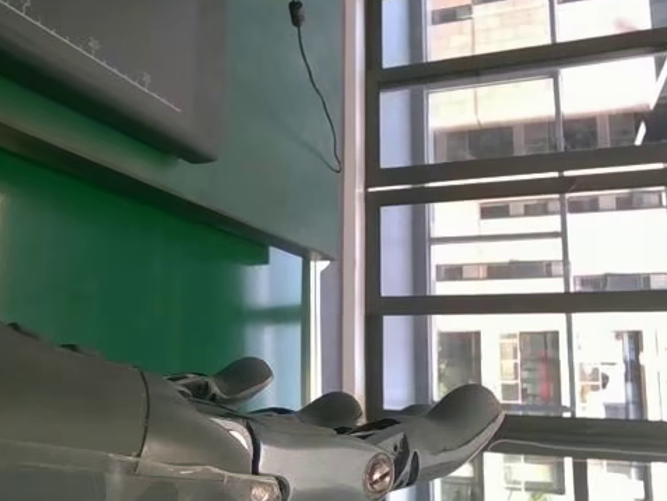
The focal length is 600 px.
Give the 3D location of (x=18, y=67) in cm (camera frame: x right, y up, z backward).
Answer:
(-17.1, 9.9, -32.7)

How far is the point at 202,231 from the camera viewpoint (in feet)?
1.932

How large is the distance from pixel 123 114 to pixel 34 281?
12.7cm

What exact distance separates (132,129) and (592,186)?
8.595 ft

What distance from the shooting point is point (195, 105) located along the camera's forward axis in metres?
0.453

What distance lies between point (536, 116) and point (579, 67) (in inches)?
11.89

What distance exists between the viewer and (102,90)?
1.209 ft

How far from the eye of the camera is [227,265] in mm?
625

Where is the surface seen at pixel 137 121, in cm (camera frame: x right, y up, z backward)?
(-13.1, 8.7, -40.5)

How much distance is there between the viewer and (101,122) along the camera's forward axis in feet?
1.325

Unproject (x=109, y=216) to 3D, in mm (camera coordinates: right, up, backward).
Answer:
(-175, 27, -472)

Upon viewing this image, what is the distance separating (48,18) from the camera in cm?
32.5

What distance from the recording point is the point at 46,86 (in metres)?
0.350

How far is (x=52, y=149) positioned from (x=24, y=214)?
0.172 ft

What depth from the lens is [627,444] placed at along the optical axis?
7.829 ft

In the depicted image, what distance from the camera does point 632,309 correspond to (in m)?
2.527

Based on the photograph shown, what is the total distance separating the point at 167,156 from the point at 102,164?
66 mm
